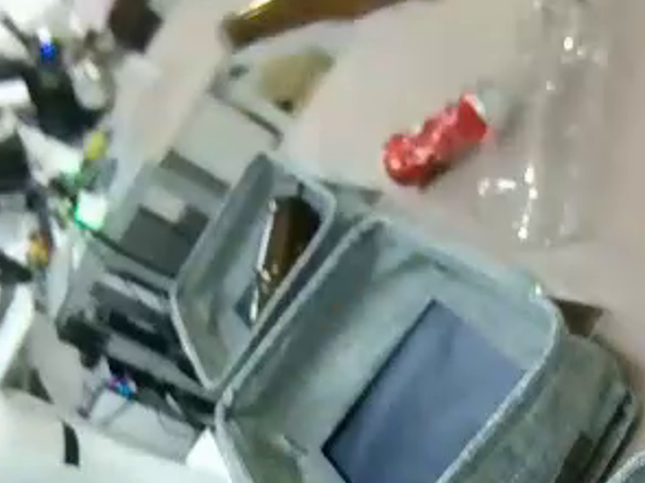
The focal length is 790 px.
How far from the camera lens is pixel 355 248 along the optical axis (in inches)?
26.14

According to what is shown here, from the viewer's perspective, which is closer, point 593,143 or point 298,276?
point 593,143

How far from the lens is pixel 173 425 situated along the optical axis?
8.993 ft

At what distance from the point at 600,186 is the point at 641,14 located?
178 mm

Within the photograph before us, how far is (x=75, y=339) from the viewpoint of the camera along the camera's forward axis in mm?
2376

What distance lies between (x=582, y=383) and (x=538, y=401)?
3.4 centimetres

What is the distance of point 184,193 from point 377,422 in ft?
7.624

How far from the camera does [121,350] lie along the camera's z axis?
2.403 m

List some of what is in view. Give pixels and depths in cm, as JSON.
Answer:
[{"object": "red can", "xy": [440, 138], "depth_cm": 72.7}]

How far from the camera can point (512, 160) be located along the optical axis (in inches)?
26.82

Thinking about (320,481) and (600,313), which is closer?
(600,313)

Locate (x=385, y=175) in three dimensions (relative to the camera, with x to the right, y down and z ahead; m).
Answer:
(0.067, -0.071, 0.846)

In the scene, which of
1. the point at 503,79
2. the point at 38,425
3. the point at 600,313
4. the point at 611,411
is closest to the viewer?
the point at 611,411

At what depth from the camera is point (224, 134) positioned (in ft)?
11.117

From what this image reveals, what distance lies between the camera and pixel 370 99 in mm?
965

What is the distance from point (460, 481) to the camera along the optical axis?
1.330 feet

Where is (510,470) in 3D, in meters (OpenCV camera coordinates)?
(0.103, 0.123, 0.411)

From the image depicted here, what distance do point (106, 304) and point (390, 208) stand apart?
70.13 inches
